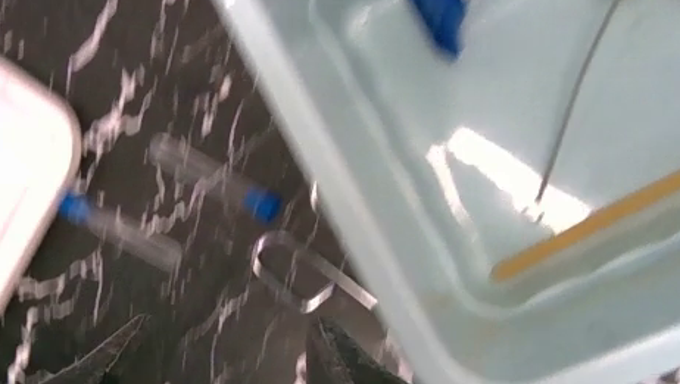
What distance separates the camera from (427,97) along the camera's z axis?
33.7 cm

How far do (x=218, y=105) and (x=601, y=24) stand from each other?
19.7cm

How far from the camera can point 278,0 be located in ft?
0.798

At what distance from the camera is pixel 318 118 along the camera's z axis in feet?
0.665

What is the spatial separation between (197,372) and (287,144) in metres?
0.142

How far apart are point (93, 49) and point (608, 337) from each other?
0.323 m

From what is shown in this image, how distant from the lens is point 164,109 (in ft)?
1.216

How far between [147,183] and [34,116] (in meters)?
0.085

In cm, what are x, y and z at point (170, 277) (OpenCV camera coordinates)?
(-10.1, 5.0, 36.6)

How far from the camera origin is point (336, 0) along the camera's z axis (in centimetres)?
32.3

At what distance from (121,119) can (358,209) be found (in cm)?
23.0

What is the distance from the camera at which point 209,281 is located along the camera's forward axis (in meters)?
0.361

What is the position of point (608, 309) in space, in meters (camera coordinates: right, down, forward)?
(0.091, 0.041, 0.226)

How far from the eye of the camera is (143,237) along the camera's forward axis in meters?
0.370

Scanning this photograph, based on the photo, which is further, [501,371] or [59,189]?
[59,189]

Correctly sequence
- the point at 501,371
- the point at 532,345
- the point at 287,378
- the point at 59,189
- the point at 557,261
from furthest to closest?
the point at 59,189
the point at 287,378
the point at 557,261
the point at 532,345
the point at 501,371

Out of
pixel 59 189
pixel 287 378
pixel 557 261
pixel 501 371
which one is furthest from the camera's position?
pixel 59 189

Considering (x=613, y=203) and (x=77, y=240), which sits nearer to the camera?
(x=613, y=203)

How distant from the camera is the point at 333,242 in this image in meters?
0.347

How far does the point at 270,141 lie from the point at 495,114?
0.118m

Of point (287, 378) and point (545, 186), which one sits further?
point (287, 378)

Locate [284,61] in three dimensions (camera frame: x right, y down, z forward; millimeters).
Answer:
(-18, -41, 205)

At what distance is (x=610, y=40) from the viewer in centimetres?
32.3
